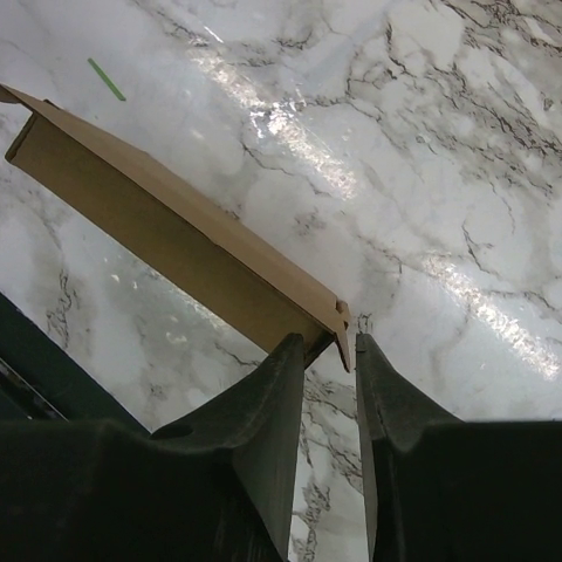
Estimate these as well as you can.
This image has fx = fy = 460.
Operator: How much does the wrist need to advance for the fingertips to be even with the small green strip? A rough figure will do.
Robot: Approx. 6 inches
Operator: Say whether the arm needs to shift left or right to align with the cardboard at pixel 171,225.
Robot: Left
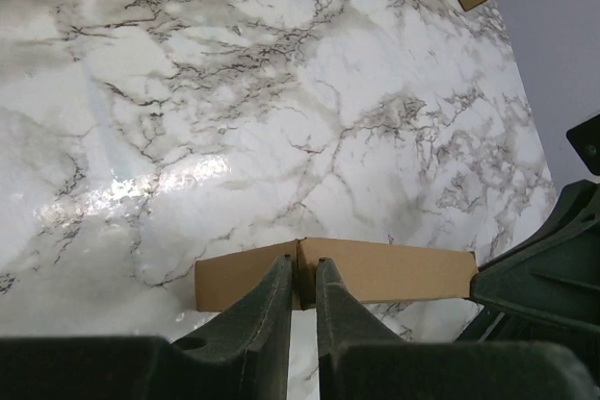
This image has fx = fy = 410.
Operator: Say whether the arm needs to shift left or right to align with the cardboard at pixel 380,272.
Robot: Right
